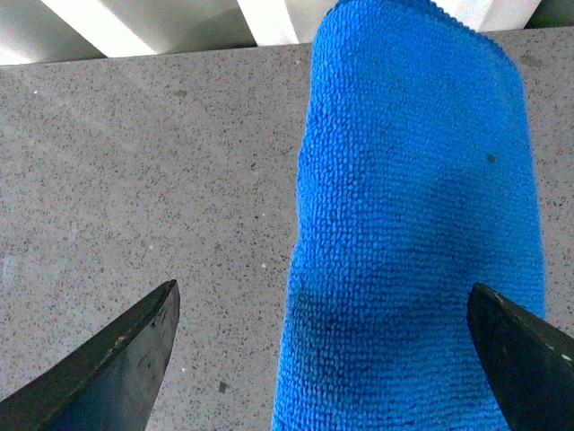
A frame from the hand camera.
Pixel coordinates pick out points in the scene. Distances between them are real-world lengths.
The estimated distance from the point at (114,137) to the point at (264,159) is 14.6 centimetres.
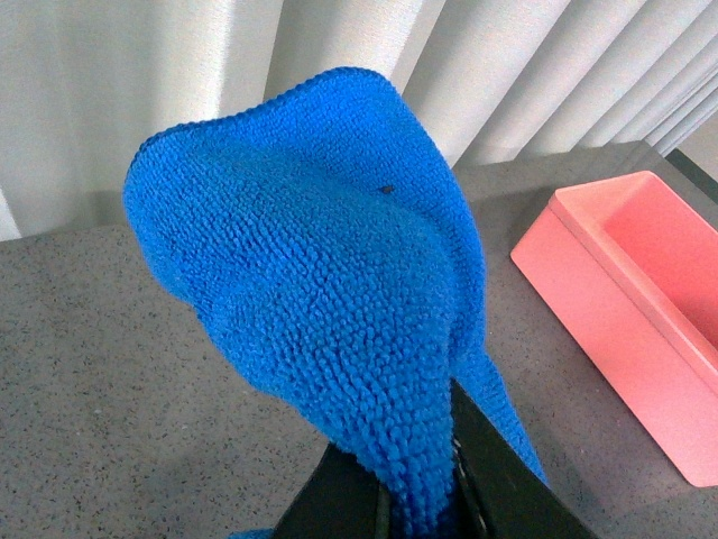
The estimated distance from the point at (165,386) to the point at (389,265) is 29.2 centimetres.
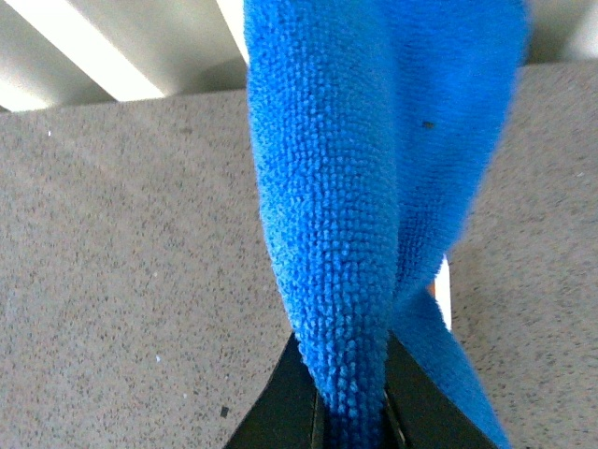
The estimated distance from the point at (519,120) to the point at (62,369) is 42.5 centimetres.
